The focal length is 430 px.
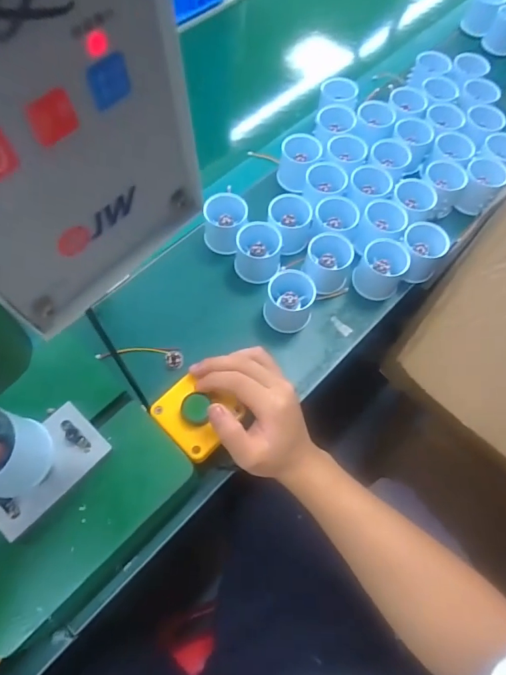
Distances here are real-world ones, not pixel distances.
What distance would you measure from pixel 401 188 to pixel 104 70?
0.51 m

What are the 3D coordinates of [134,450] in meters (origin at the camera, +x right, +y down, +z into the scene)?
(-0.104, 0.099, 0.379)

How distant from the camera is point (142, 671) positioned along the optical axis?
58.6 centimetres

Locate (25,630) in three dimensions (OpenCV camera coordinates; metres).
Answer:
(-0.166, 0.214, 0.317)

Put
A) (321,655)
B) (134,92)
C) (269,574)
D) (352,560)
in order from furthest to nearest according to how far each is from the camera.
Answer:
1. (269,574)
2. (321,655)
3. (352,560)
4. (134,92)

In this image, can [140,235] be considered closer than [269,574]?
Yes

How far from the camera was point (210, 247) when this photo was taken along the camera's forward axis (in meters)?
0.55

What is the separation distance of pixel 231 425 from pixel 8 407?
18.9 centimetres

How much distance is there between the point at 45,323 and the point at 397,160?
548 mm

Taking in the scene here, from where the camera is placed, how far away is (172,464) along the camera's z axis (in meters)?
0.37

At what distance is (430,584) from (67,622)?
30.9cm

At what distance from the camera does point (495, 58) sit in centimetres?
77.5

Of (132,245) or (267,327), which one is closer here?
(132,245)

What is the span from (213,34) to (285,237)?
0.63 meters

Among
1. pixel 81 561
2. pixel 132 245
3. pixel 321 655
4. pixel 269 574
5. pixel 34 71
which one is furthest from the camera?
pixel 269 574

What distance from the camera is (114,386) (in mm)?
408

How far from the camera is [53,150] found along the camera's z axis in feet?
0.39

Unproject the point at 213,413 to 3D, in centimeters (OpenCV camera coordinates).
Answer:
(-3.3, 6.3, 36.5)

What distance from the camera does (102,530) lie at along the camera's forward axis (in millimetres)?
346

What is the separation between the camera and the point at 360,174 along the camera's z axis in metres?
0.56

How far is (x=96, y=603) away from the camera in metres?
0.39

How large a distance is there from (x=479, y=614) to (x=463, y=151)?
0.54 m

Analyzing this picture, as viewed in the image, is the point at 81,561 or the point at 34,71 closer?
the point at 34,71
